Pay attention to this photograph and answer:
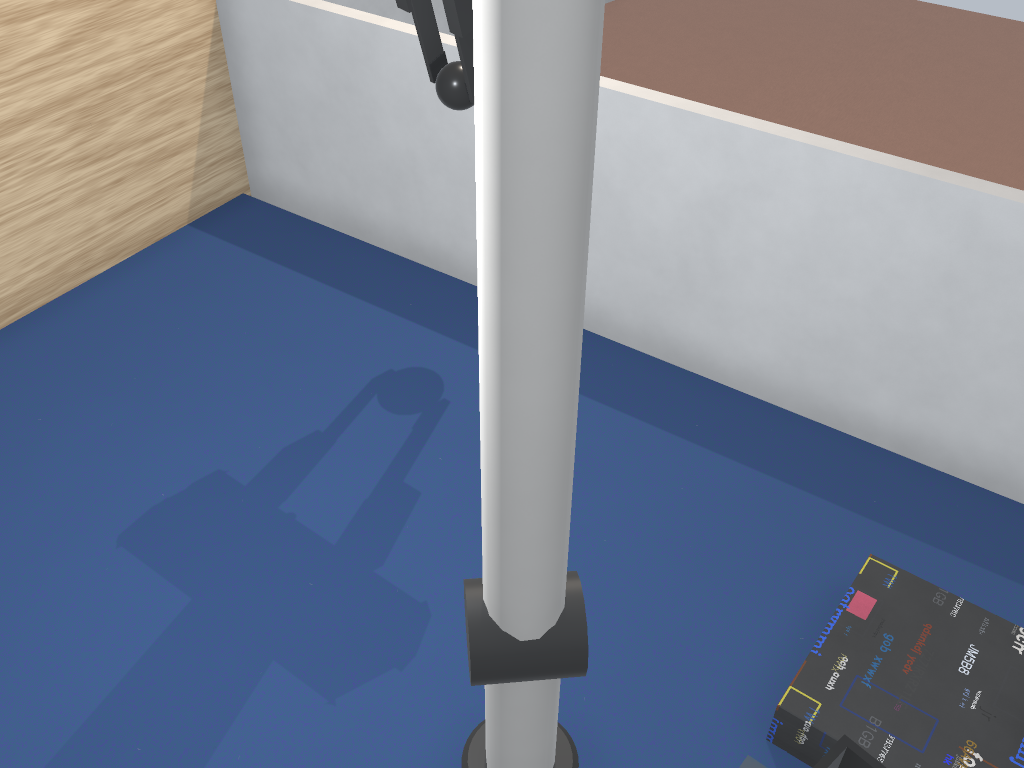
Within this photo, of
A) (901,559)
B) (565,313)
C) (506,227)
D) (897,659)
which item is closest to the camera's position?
(506,227)

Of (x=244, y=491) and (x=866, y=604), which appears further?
(x=244, y=491)

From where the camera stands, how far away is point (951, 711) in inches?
25.48

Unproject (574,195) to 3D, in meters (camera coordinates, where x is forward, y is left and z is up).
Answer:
(0.353, -0.022, 0.067)

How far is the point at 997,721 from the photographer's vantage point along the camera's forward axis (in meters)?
0.64

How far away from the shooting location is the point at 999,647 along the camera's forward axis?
2.248 feet

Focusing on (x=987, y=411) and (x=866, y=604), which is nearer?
(x=866, y=604)

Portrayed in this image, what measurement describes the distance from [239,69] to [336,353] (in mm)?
392

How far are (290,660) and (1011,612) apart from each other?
0.55m

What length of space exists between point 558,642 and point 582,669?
0.075 feet

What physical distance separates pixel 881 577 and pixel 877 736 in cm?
13.3

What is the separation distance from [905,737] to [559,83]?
0.51 meters

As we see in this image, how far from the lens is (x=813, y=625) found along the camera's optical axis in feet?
2.46

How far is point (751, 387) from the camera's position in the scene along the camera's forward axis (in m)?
0.97

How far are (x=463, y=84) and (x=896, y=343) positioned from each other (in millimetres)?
440

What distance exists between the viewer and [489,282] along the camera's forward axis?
0.38 metres

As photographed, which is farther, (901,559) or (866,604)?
(901,559)

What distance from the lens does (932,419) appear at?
2.880 feet

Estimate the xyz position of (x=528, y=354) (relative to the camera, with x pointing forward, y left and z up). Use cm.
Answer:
(39.2, -0.7, 1.2)

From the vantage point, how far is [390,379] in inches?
38.04

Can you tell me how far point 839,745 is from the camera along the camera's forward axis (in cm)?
54.4

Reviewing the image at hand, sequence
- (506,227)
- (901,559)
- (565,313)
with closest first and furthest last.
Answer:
(506,227)
(565,313)
(901,559)

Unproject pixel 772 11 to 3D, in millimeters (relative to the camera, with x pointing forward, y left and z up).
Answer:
(4309, -1129, 1615)
